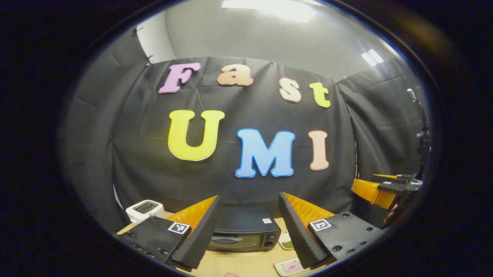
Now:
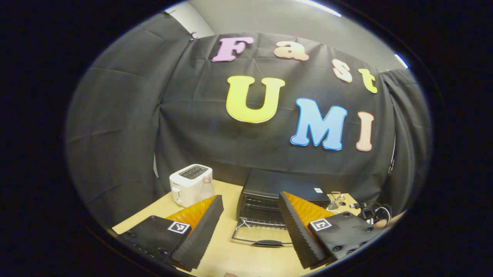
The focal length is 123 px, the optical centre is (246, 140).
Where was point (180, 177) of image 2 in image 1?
[134, 212]
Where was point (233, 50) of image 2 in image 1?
[179, 79]
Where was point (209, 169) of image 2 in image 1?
[160, 205]
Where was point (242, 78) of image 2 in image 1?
[182, 112]
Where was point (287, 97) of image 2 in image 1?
[229, 129]
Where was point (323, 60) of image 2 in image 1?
[270, 81]
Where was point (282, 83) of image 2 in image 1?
[222, 115]
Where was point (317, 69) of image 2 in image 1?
[261, 93]
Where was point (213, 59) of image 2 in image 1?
[159, 90]
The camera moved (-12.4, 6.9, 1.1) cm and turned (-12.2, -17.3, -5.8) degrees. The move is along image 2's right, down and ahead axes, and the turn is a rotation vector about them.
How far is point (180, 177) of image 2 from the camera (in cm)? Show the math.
Same point in image 1: (134, 212)
Lens distortion: too large to triangulate
Depth ≈ 45.1 cm
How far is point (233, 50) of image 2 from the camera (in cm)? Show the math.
Same point in image 1: (179, 79)
Lens distortion: too large to triangulate
Depth ≈ 69.1 cm
